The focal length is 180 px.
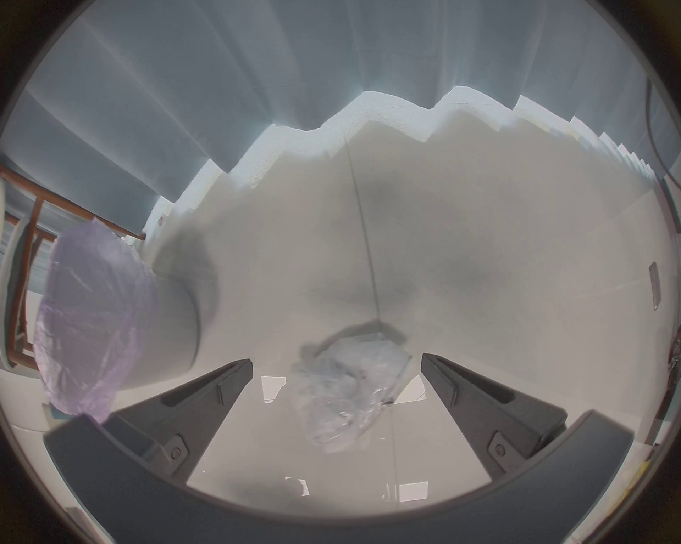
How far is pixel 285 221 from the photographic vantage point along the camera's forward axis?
0.808 ft

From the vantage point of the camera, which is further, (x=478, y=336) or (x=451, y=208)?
(x=451, y=208)

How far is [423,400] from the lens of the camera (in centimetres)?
15.1

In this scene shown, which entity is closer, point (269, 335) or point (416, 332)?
point (416, 332)

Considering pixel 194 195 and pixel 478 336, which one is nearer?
pixel 478 336

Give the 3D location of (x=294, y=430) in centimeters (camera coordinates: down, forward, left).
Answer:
(19.1, 17.4, 5.4)

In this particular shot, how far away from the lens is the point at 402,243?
19.6 centimetres

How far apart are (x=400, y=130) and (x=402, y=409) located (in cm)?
36.7

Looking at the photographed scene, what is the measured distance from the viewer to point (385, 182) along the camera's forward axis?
21.9 cm

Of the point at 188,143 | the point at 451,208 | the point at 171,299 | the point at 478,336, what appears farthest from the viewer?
the point at 188,143

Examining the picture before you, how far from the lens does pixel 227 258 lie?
0.266m

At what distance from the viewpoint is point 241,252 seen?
257 millimetres

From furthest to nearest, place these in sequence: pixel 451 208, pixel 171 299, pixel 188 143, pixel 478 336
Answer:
pixel 188 143 → pixel 171 299 → pixel 451 208 → pixel 478 336

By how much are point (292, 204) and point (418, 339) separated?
23.4cm

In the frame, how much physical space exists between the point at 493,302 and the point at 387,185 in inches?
7.20

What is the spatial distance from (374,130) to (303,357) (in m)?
0.338

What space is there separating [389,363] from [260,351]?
0.158 metres

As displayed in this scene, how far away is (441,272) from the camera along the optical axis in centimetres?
17.8

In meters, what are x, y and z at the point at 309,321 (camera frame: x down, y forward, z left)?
(0.056, 0.204, 0.034)

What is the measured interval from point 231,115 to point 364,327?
382 mm

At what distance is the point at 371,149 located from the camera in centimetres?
23.8

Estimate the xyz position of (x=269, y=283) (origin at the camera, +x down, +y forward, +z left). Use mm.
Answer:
(15, 230, 92)

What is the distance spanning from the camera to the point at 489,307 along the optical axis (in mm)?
155
